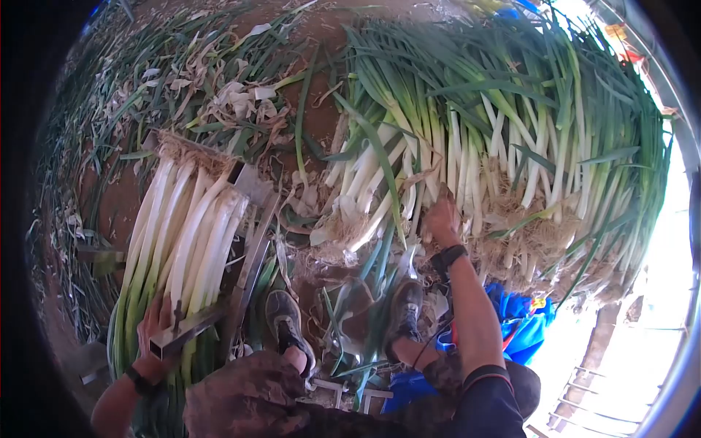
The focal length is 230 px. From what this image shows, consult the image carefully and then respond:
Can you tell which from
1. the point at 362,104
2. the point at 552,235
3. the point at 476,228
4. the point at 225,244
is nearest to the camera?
the point at 225,244

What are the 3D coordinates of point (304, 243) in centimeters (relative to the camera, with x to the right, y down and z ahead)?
(-18.2, 6.1, 64.6)

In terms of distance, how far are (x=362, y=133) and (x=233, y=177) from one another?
42.4 cm

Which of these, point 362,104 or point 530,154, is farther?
point 362,104

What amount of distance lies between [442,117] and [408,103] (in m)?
0.120

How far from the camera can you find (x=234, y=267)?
23.17 inches

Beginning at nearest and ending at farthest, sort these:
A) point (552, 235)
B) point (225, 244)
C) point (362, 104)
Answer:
point (225, 244), point (552, 235), point (362, 104)

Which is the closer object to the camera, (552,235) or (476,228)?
(552,235)

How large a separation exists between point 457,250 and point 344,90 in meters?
0.664

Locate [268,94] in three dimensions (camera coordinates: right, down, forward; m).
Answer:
(-0.324, -0.425, 0.602)

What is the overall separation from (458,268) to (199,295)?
48.4 cm

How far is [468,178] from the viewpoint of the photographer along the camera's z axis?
0.588m

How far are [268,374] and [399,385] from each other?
0.556m

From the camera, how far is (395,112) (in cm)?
58.6

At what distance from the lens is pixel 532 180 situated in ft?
1.475

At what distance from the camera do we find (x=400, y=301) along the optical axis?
2.118 ft

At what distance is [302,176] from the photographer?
0.645m

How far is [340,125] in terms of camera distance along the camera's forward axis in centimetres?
69.9

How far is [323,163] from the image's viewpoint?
2.223ft

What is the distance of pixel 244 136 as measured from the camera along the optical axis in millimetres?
615

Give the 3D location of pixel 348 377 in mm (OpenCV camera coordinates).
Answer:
(-59, 505, 602)

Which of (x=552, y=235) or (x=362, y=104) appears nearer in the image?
(x=552, y=235)

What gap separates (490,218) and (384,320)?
43.3cm
